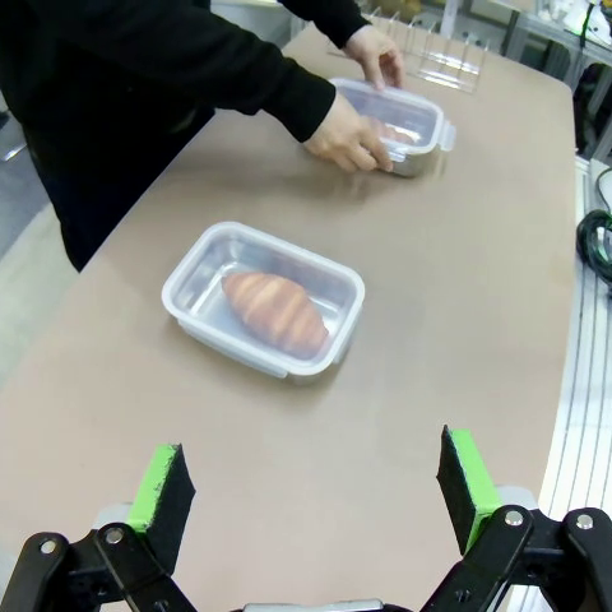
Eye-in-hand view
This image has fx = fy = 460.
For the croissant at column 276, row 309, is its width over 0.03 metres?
Yes
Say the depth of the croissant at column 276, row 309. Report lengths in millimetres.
470 millimetres
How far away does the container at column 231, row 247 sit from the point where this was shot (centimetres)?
53.5 centimetres
